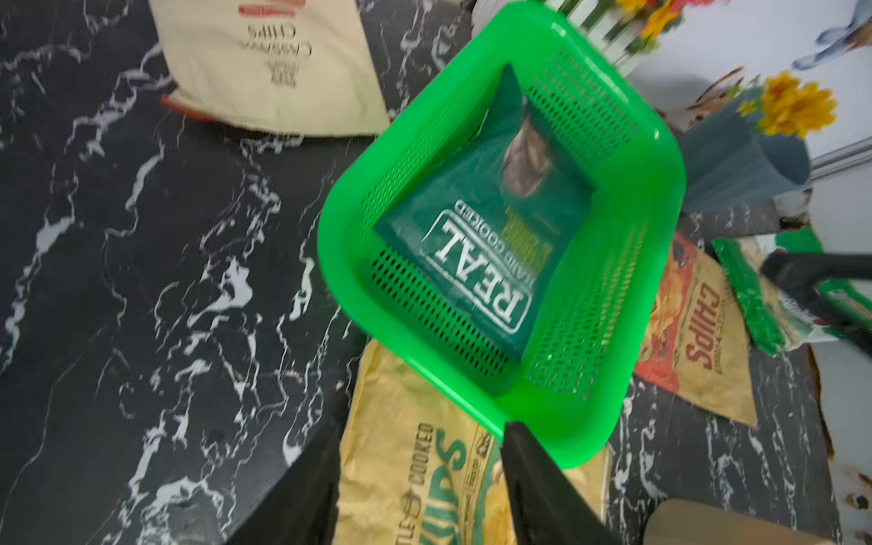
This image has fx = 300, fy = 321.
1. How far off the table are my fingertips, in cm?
19.0 cm.
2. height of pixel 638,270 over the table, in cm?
8.4 cm.
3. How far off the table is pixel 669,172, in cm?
8.6 cm.
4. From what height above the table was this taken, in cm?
28.9 cm.
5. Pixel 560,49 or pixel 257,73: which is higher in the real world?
Pixel 560,49.
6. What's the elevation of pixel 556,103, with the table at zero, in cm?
4.3 cm.
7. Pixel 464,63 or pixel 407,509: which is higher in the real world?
Pixel 464,63.
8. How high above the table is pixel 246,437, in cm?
0.0 cm.
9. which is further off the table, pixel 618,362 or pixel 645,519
Pixel 618,362.
